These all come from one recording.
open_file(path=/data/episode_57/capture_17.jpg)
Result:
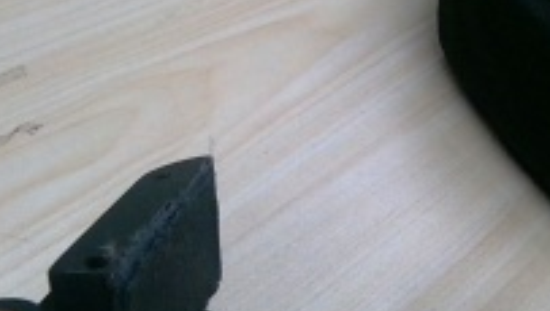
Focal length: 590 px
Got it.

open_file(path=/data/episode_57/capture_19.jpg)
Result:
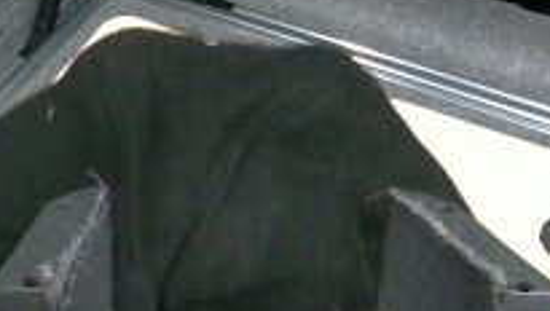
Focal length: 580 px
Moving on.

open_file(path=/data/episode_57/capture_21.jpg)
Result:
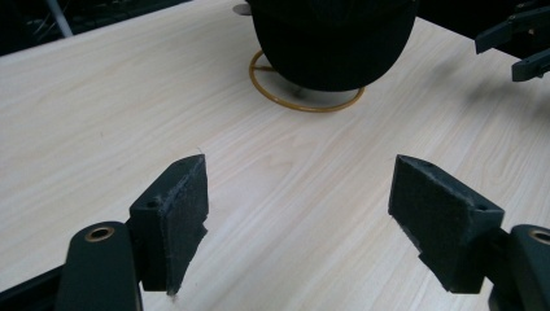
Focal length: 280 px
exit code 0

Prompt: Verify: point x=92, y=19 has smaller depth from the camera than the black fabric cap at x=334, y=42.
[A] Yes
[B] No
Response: B

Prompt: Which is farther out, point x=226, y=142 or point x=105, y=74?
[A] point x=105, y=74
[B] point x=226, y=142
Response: A

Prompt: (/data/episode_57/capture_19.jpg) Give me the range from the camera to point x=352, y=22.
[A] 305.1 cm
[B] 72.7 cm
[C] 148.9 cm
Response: C

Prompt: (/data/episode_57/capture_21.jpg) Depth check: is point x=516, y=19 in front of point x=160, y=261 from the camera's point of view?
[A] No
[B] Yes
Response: A

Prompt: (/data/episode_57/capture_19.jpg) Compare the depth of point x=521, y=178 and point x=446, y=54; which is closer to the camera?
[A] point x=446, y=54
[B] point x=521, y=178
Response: B

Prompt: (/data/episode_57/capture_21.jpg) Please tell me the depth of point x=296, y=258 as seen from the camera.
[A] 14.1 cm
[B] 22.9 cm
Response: B

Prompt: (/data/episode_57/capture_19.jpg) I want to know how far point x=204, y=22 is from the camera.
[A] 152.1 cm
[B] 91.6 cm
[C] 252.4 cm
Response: A

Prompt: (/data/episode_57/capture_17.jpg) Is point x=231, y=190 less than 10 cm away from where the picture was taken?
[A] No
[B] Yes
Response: A

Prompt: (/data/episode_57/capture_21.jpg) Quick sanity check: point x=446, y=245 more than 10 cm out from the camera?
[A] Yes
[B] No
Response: B

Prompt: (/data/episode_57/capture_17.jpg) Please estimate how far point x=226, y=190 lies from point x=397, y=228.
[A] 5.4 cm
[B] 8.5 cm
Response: A

